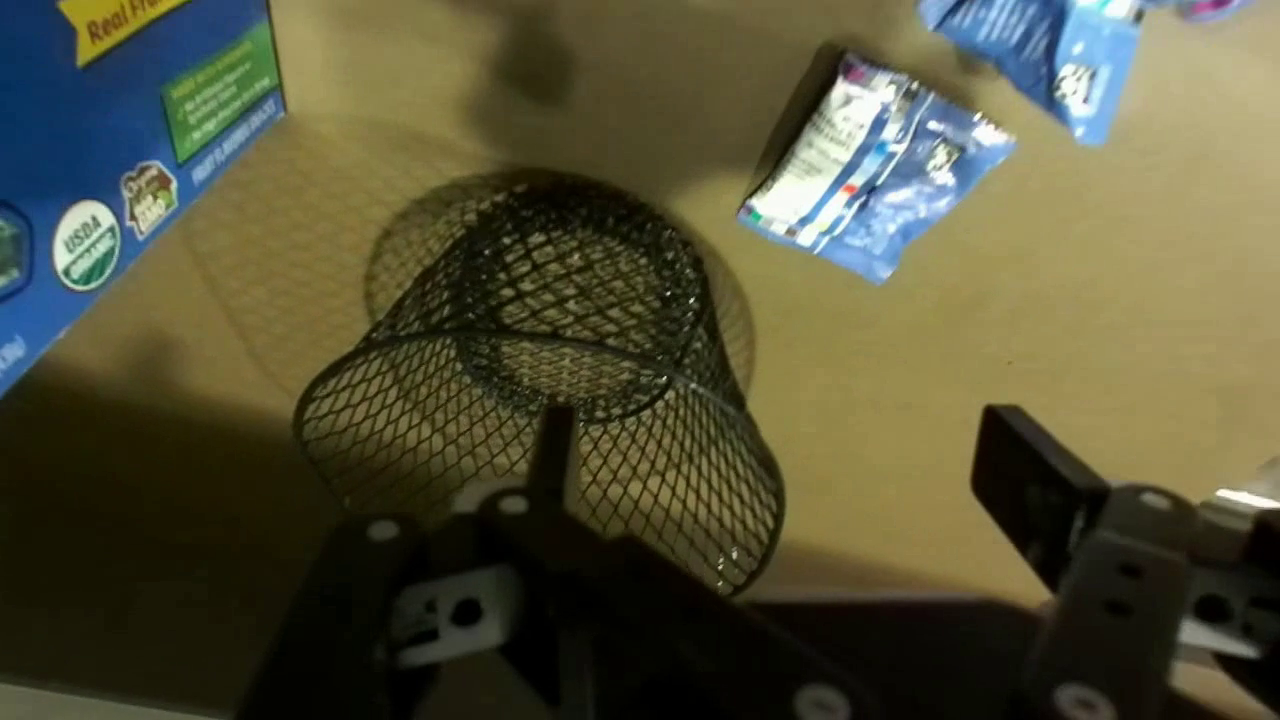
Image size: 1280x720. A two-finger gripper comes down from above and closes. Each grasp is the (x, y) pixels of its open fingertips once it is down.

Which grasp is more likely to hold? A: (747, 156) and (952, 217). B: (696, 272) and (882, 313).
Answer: A

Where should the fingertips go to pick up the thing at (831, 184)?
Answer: [[761, 131], [959, 217]]

